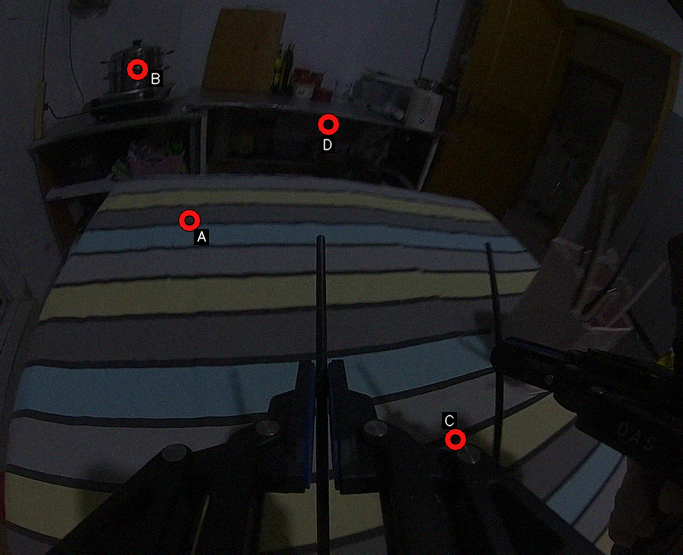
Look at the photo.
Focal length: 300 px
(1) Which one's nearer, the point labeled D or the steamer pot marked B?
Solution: The steamer pot marked B.
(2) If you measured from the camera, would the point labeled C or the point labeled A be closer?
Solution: The point labeled C.
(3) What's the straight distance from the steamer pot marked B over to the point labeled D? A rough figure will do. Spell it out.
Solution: Nine hundred fifty-nine millimetres.
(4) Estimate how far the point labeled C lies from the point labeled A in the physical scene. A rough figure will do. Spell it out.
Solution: Three hundred ninety-one millimetres.
